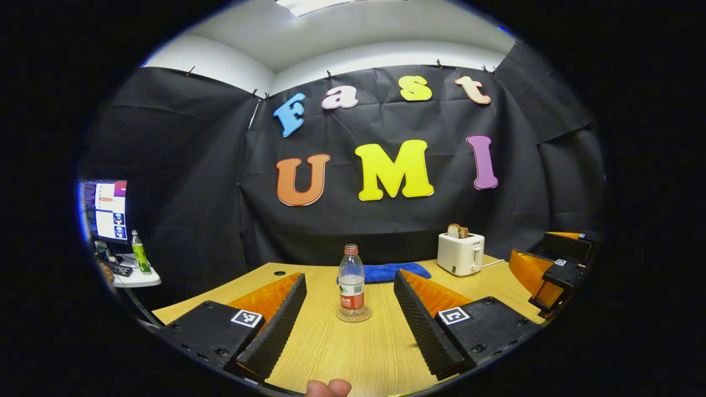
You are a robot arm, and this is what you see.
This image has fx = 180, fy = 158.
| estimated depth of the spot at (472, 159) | 68.2 centimetres |
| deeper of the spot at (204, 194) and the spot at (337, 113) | The spot at (337, 113) |
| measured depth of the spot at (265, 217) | 79.3 centimetres |
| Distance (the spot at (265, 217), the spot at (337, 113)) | 72.0 centimetres |
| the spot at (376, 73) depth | 83.0 centimetres |
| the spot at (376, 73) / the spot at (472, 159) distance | 83.5 centimetres |
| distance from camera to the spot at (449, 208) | 68.3 centimetres |
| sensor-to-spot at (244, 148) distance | 88.8 centimetres |
